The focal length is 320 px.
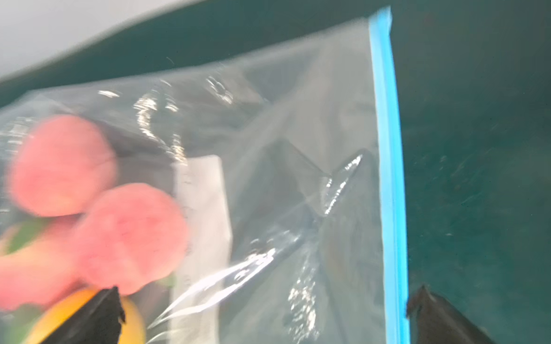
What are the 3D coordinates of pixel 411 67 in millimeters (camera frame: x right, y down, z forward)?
(104, -76, 236)

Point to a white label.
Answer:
(208, 251)

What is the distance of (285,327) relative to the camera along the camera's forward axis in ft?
0.79

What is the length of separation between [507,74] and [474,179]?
0.07 meters

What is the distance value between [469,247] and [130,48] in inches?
12.63

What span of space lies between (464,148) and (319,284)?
5.36 inches

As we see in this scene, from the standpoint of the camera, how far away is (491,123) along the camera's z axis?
220 millimetres

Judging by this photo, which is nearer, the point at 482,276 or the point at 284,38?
the point at 482,276

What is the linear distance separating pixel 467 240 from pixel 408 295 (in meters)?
0.05

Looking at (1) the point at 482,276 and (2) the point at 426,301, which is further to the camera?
(1) the point at 482,276

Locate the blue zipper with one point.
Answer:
[390,179]

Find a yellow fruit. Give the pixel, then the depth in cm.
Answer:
[131,333], 25.2 cm

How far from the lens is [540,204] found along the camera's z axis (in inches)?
8.27

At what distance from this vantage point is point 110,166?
0.25 meters

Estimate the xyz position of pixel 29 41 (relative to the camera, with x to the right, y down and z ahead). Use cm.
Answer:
(-23.0, -11.5, 27.9)

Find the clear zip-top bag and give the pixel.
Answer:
[285,154]

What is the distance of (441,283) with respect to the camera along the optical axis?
0.22m

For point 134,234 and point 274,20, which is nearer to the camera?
point 134,234

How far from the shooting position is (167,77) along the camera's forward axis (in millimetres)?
281

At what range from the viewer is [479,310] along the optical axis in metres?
0.21

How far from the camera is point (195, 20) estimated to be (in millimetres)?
281
